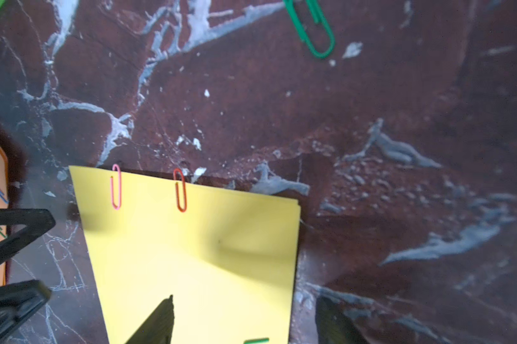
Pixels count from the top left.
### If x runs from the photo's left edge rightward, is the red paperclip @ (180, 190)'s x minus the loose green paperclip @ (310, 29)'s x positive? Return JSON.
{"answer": "no"}

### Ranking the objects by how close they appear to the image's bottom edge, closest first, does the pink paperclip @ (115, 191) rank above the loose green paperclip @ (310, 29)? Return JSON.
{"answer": "yes"}

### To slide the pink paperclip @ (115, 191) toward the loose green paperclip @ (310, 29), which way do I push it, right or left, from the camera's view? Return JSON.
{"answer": "right"}

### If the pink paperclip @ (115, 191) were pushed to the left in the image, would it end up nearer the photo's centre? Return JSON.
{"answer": "no"}

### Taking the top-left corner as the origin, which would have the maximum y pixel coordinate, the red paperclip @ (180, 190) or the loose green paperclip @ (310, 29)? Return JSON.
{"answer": "the red paperclip"}

